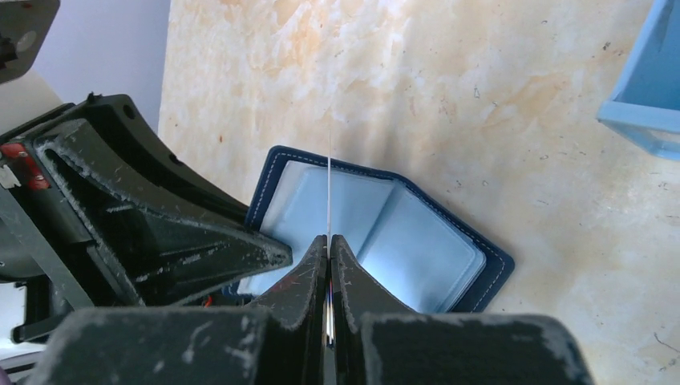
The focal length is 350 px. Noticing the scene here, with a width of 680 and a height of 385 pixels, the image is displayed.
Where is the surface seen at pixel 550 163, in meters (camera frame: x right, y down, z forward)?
(0.093, -0.014, 0.151)

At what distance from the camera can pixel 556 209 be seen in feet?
0.490

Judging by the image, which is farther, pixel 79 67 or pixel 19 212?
pixel 79 67

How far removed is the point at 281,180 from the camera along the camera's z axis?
0.578 feet

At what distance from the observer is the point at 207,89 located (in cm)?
41.4

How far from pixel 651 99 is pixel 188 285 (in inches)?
7.58

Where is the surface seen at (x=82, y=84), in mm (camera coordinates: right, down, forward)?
(-387, -166, 516)

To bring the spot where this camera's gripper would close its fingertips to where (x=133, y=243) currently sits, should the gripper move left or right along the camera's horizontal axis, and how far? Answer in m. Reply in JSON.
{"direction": "left", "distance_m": 0.096}

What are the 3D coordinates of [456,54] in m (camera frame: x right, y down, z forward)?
(0.062, -0.075, 0.184)

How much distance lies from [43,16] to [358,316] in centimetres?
17.5

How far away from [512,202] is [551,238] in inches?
0.89

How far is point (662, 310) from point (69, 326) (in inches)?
6.79

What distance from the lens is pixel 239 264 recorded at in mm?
183

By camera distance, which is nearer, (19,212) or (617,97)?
(617,97)

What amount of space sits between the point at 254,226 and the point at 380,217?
73mm

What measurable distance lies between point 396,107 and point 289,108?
0.112 meters

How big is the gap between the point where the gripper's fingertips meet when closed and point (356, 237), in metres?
0.057

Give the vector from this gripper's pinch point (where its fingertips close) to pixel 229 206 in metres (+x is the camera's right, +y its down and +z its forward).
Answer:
(-0.057, -0.014, 0.043)

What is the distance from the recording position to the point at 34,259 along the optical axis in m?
0.146

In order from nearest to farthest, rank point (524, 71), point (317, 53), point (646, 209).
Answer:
point (646, 209) → point (524, 71) → point (317, 53)

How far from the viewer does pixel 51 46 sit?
0.482 meters

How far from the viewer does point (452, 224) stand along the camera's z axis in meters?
0.179

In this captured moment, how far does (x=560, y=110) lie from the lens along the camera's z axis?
0.149 metres

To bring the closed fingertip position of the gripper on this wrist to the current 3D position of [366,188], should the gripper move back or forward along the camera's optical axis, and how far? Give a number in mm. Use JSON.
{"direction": "forward", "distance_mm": 47}

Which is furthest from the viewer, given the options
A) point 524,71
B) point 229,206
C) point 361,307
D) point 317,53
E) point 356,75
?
point 317,53

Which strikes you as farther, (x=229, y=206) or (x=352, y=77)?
(x=352, y=77)

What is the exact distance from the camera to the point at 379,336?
1.27 inches
